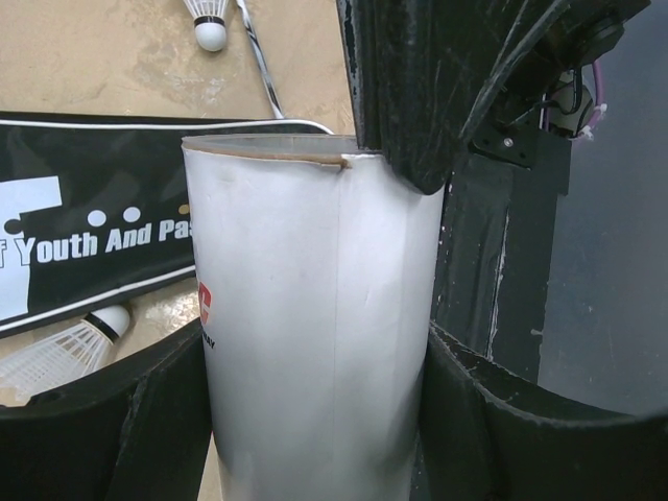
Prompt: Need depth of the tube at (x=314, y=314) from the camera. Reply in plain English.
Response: 8.1 cm.

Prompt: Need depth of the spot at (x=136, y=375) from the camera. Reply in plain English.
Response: 8.6 cm.

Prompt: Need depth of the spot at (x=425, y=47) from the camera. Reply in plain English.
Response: 6.2 cm.

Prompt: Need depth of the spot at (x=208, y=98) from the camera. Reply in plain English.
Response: 35.6 cm.

